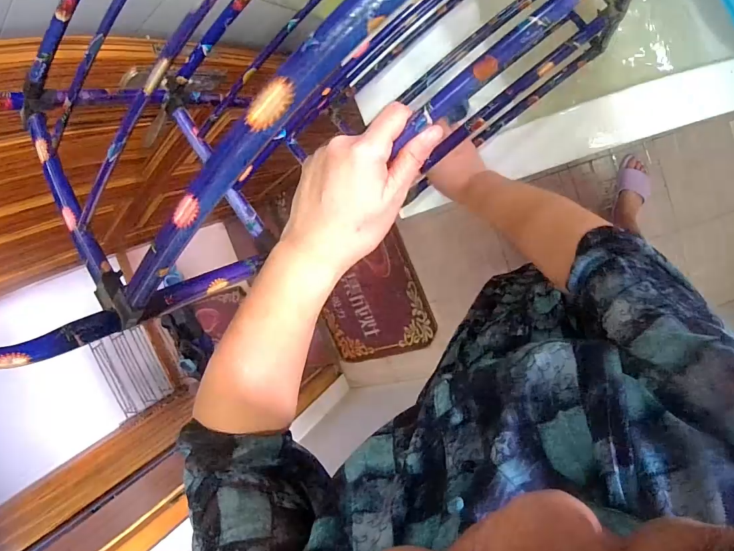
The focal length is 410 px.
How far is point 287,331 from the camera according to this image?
0.951ft

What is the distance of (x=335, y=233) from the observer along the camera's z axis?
271 mm

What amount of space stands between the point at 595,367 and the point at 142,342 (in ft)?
8.837

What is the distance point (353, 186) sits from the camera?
0.262 meters

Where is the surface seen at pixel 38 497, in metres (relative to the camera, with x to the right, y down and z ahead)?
(-1.833, 1.246, 1.483)

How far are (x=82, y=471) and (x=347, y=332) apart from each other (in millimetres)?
1699

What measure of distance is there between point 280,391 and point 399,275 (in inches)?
50.18

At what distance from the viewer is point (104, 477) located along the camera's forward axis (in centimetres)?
163.1

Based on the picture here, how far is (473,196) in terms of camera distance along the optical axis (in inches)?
19.26

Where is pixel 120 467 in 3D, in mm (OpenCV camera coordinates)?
(-1291, 1005, 1700)

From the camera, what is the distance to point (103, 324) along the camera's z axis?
195mm

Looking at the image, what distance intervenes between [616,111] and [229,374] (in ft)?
1.942

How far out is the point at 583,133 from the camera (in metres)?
0.510

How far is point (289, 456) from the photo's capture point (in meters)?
0.316

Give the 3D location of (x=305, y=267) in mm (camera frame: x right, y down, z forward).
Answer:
(-41, -6, 277)

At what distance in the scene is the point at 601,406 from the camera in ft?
0.614

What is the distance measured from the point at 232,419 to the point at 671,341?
0.318 m
